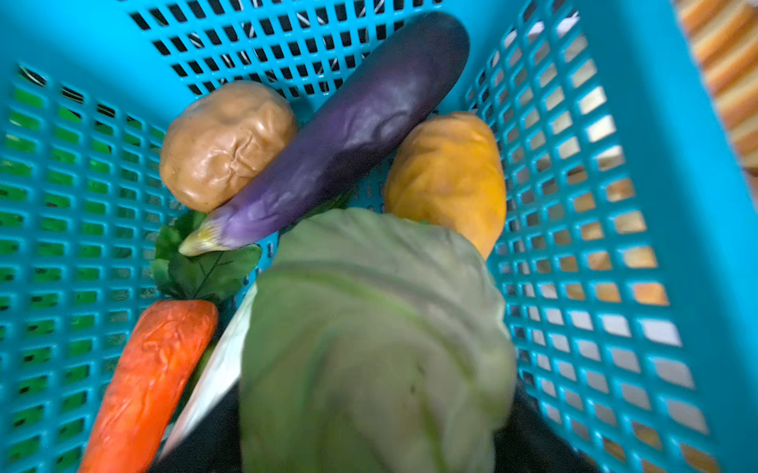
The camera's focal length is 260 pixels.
- ok so the teal basket at (594, 205) and the orange-yellow vegetable at (447, 175), which one is further away from the camera in this shot
- The orange-yellow vegetable
- ok so the white radish at (216, 369) and the brown potato at (225, 138), which one is further away from the camera in this shot
- The brown potato
- Next, the distance between the carrot at (152, 376) and the orange-yellow vegetable at (447, 175). Round it.
- 7 inches
- length the purple aubergine at (340, 143) please
Round it.
- 7 inches
- Could you tell me whether the purple aubergine at (340, 143) would fit into a gap 0.9 inches wide? (Y/N)
- N
